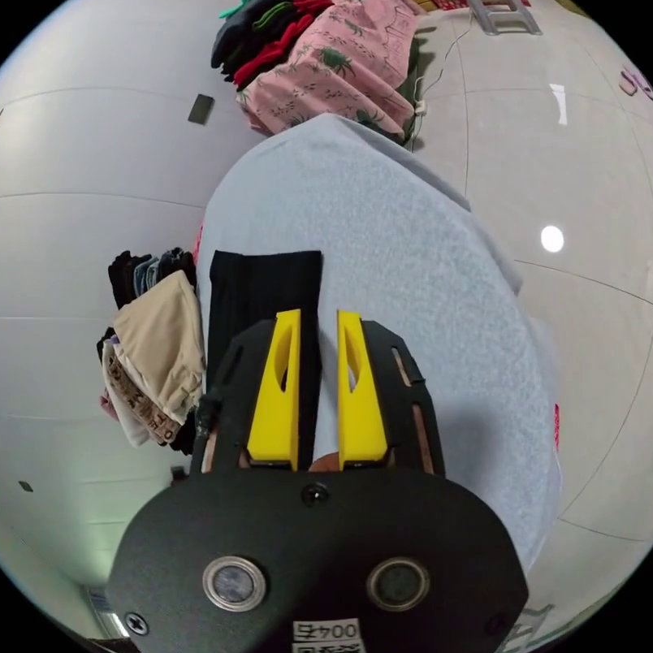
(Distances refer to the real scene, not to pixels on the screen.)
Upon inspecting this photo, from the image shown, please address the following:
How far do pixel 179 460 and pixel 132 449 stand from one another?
424mm

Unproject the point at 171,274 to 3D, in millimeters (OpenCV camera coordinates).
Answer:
(-672, -229, 845)

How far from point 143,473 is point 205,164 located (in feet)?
8.093

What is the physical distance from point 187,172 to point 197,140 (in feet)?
0.818

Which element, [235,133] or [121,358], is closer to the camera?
[121,358]

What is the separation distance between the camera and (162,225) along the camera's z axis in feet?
3.874

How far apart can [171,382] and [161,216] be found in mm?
1082

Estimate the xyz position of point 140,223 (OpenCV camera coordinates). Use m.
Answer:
(-1.183, -0.659, 1.083)

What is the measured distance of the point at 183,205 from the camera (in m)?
1.225

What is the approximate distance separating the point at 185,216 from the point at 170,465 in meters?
2.009

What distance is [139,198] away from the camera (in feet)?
3.340

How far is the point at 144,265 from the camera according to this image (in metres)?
0.835

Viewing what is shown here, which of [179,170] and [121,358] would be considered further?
[179,170]

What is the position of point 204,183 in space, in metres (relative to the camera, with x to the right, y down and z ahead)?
(-0.833, -0.980, 1.258)

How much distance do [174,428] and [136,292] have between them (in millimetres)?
690

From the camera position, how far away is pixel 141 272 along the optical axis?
32.66 inches

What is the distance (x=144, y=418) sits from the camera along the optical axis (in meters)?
0.857

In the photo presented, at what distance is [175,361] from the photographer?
88.4 centimetres

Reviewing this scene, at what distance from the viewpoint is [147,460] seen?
4.410 ft

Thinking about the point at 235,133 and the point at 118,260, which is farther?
the point at 235,133

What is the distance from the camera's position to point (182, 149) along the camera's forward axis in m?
1.067
